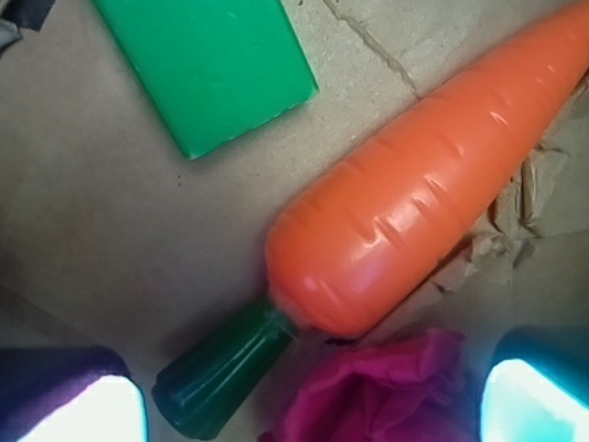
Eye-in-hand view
Tell me the distance from the camera to the spot at pixel <236, 257>. Give it in meters. Return JSON.
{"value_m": 0.100}

0.2 m — is the spot at pixel <415, 81> closer than that to the camera? Return JSON.
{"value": true}

What's the distance from my viewpoint to the carrot at <435, 171>? Give it in meters. Return JSON.
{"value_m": 0.084}

